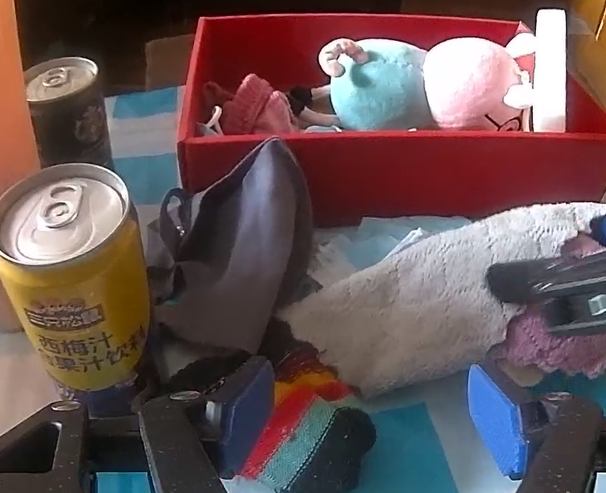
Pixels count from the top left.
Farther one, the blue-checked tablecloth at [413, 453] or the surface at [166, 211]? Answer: The surface at [166, 211].
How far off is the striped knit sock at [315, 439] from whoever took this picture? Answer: 0.207 meters.
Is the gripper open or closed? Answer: The gripper with the blue pads is open.
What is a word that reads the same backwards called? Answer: It is called a palindrome.
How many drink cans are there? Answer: There are two drink cans.
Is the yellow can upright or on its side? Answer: Upright and unopened
